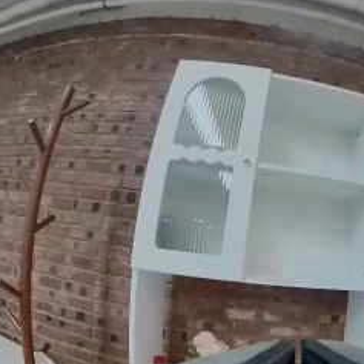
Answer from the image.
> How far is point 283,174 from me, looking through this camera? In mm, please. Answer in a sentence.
The camera sees point 283,174 at a depth of 622 mm.
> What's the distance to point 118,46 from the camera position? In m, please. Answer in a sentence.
The range from the camera to point 118,46 is 1.352 m.
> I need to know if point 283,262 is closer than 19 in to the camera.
No.
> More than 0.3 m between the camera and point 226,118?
Yes.
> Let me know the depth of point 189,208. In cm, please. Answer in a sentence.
Relative to the camera, point 189,208 sits at a depth of 63.2 cm.
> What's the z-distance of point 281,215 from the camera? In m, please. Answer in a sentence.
The distance from the camera to point 281,215 is 0.774 m.
